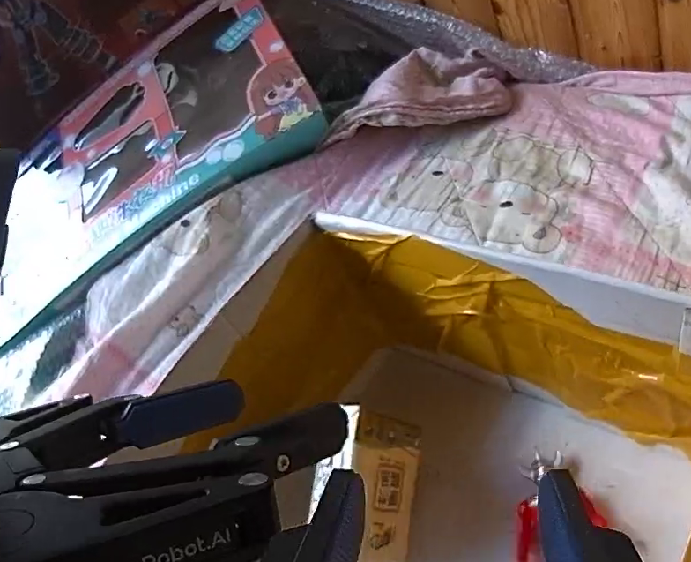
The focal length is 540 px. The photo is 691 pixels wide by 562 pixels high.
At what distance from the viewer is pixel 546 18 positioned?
0.49 meters

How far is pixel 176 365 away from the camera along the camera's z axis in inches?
9.88

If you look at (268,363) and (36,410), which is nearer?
(36,410)

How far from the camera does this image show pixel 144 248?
1.751ft

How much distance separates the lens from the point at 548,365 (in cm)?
25.1

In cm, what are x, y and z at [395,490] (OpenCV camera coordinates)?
(2.3, 10.3, 25.5)

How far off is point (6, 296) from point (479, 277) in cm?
60.2

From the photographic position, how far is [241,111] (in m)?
0.54

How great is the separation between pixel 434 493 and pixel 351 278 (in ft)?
0.42

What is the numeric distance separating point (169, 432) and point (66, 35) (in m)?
0.68

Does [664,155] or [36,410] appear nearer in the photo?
[36,410]

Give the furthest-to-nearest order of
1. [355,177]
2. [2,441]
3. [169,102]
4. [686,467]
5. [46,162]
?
1. [46,162]
2. [169,102]
3. [355,177]
4. [686,467]
5. [2,441]

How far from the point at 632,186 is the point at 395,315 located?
220 millimetres

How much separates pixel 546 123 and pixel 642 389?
1.090ft

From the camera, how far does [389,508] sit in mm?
250

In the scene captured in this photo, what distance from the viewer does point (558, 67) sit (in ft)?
1.68

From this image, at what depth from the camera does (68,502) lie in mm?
106

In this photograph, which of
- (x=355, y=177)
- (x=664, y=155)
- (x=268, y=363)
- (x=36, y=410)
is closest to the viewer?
(x=36, y=410)

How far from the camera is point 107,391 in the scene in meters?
0.46

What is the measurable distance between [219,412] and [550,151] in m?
0.36

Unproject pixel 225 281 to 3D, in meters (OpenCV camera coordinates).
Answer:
(-0.112, -0.001, 0.499)

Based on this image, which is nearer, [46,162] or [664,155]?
[664,155]

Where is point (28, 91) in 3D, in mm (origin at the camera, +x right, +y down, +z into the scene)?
(-467, -280, 658)
